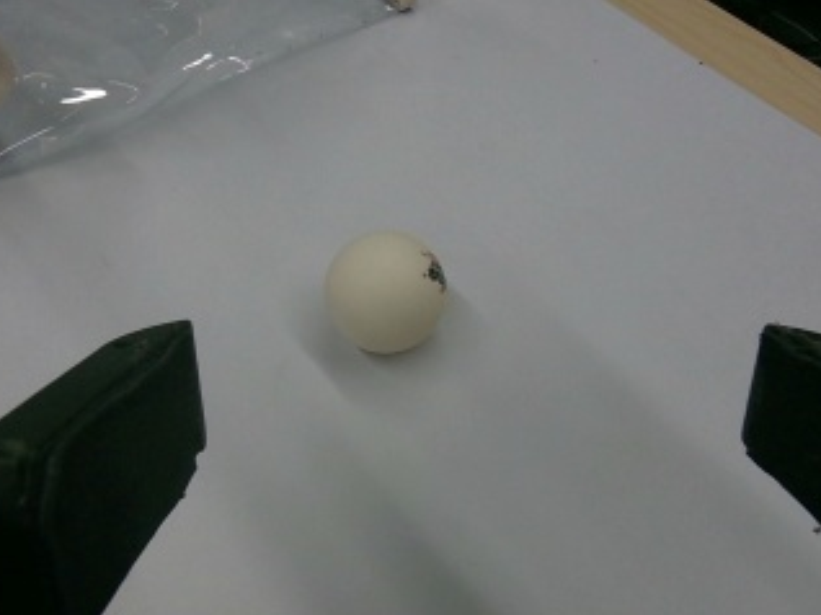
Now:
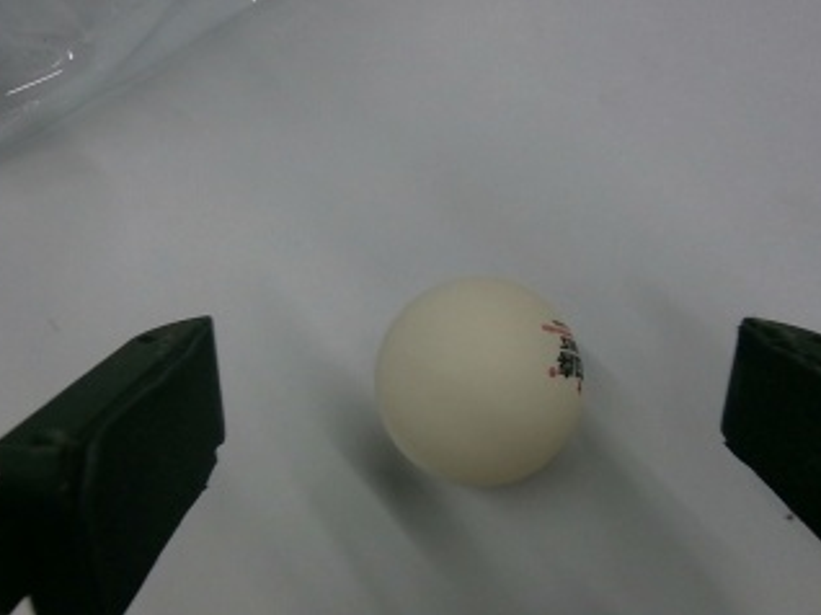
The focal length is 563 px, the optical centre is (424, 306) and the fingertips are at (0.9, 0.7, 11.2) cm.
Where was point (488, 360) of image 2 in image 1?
[389, 267]
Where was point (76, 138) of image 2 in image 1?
[120, 148]
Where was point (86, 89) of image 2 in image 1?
[131, 116]
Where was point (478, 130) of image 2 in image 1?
[397, 159]
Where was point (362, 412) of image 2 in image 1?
[317, 314]
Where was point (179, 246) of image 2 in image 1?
[194, 218]
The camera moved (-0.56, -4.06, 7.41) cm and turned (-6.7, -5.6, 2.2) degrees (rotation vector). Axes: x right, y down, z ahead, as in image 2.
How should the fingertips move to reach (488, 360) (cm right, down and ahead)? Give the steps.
In image 1: (389, 267)
Lens distortion: small
Without the rotation = (389, 267) rotated by (6.7, 5.6, -2.2) degrees = (441, 200)
Disparity in y = 200 − 360 = -160 px
Pixels from centre = 200 − 306 = -106 px
Depth = (focal length × move down − pixels from centre × move ahead) / disparity = (563 × (-4.06) − (-106) × 7.41) / (-160) = (-2285.78 − (-785.46)) / (-160) = -1500.32 / (-160) = 9.4 cm
Right of the camera = (x − centre x) × depth / focal length = (488 − 424) × 9.4 / 563 = 1.1 cm
Down from the camera = (y − centre y) × depth / focal length = (360 − 306) × 9.4 / 563 = 0.9 cm
From the fingertips = (right, down, depth) − fingertips = (1.1, 0.9, 9.4) − (0.9, 0.7, 11.2) = (0.2, 0.2, -1.8) cm
Between the fingers? yes
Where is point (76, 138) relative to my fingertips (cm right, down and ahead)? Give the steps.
In image 1: (120, 148)
Lens distortion: small
Without the rotation = (120, 148) rotated by (6.7, 5.6, -2.2) degrees = (171, 95)
Disparity in x = 171 − 76 = 95 px
Pixels from centre = 171 − 424 = -253 px
Depth = (focal length × move right − pixels from centre × move ahead) / disparity = (563 × (-0.56) − (-253) × 7.41) / 95 = (-315.28 − (-1874.73)) / 95 = 1559.45 / 95 = 16.4 cm
Right of the camera ≈ -10.3 cm
Down from the camera ≈ -5.0 cm
From the fingertips = (right, down, depth) − fingertips = (-10.3, -5.0, 16.4) − (0.9, 0.7, 11.2) = (-11.2, -5.7, 5.2) cm
Between the fingers? no
